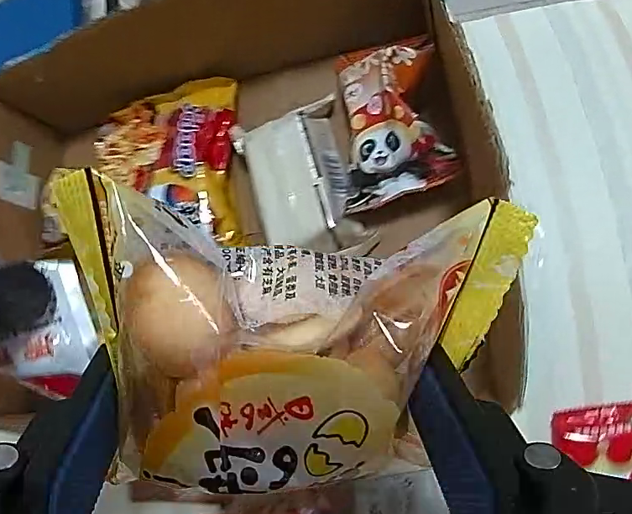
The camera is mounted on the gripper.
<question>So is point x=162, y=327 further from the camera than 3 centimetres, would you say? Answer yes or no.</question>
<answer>Yes.</answer>
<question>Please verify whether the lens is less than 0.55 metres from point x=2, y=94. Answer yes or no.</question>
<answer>Yes.</answer>
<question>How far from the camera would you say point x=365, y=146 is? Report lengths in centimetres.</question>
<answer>28.2 centimetres.</answer>
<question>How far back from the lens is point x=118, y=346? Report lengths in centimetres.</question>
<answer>8.8 centimetres.</answer>
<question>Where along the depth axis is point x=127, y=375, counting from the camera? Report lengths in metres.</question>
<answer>0.090 metres.</answer>
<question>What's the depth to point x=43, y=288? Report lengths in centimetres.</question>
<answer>14.0 centimetres.</answer>
